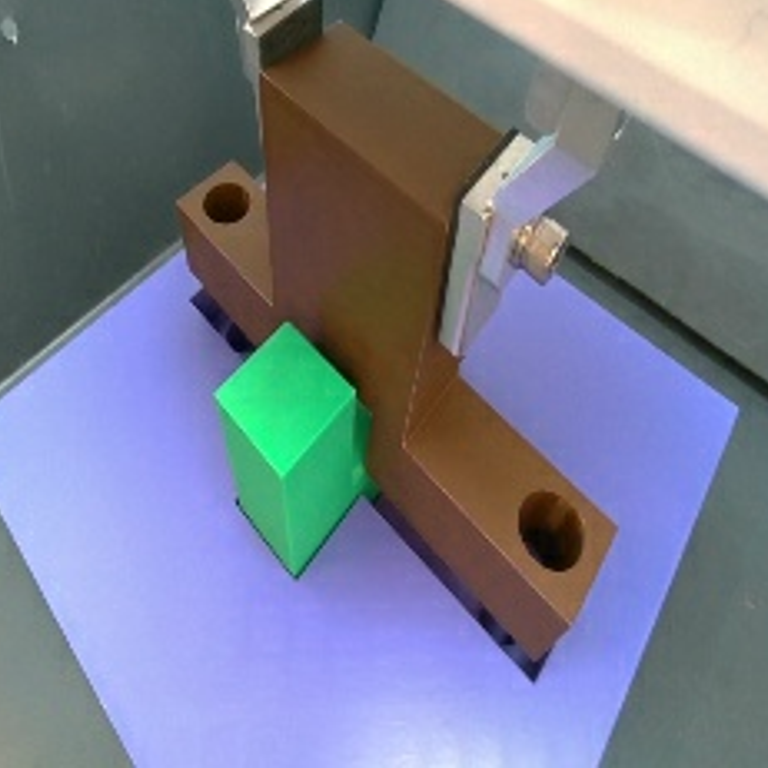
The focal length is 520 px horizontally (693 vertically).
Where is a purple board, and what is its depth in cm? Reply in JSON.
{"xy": [104, 463], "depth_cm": 20.0}
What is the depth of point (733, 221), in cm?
28.9
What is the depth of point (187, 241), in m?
0.213
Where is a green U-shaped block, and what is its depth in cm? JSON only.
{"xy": [294, 430], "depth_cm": 14.7}
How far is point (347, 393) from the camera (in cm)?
15.2
